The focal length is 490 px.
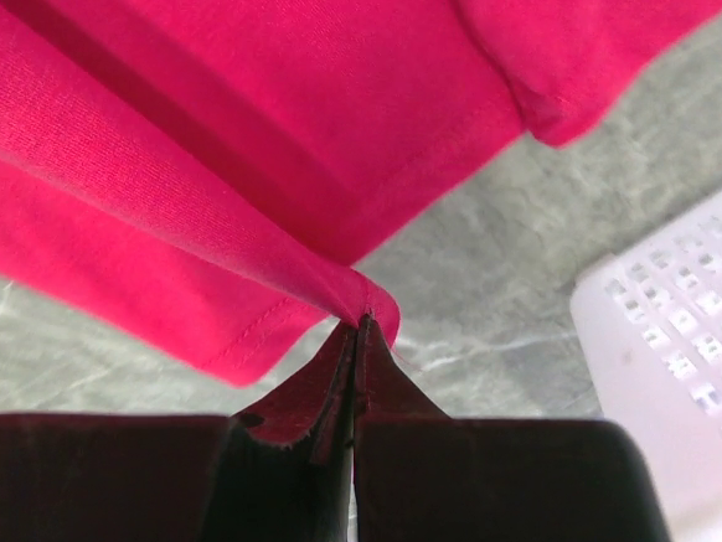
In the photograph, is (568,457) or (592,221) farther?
(592,221)

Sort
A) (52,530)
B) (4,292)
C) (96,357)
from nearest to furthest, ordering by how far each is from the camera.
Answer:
(52,530) → (4,292) → (96,357)

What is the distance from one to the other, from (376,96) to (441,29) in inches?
0.91

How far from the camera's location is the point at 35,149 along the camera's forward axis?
111 mm

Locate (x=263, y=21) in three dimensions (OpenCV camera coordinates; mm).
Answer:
(-23, -58, 113)

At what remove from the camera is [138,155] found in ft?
0.40

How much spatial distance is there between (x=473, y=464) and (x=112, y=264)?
0.14 m

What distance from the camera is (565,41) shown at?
0.12 meters

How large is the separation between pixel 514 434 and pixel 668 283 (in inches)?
6.93

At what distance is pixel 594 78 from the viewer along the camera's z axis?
0.13m

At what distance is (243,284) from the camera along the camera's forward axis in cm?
16.6

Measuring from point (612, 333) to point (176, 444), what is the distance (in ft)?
0.61

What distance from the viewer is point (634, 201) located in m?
0.19

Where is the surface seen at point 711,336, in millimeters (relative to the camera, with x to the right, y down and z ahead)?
(113, 21, 153)

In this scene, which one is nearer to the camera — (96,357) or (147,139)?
(147,139)

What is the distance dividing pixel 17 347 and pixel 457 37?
0.17 m

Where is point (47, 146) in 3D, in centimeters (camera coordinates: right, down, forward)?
(-7.1, -2.8, 11.2)

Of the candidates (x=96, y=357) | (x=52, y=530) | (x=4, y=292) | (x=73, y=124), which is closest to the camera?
(x=52, y=530)

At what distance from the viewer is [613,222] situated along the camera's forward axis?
0.20 meters

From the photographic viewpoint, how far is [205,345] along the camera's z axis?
0.17 meters

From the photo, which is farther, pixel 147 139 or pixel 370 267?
pixel 370 267

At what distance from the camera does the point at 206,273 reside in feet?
0.52

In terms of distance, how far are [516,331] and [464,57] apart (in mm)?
146
